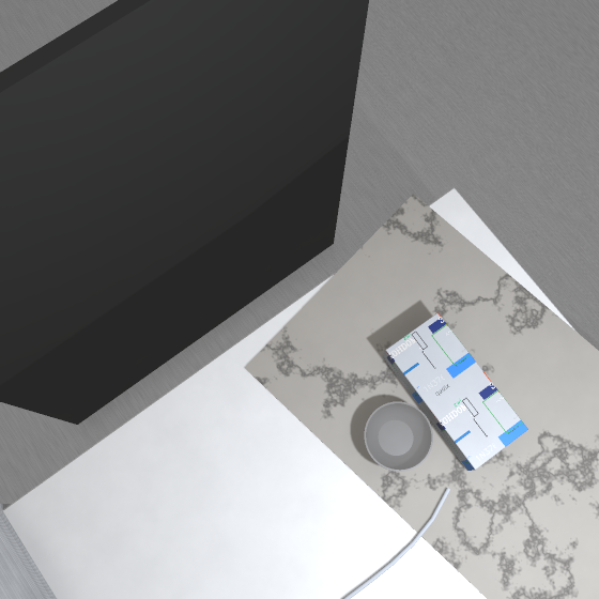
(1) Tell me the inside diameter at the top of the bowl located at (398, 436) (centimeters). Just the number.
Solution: 9.3
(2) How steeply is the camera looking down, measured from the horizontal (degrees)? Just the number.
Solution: 76
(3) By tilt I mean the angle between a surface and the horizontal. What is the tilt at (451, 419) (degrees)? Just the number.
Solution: 0
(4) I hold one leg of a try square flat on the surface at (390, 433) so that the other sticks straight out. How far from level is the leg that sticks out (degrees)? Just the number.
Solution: 90
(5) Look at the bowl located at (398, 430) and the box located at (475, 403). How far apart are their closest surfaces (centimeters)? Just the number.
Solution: 0.7
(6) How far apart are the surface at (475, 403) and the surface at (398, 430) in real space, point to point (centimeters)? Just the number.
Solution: 11.8
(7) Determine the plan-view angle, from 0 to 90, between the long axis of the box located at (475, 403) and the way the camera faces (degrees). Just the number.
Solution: 36
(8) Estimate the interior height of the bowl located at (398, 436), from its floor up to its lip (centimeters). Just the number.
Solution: 3.2
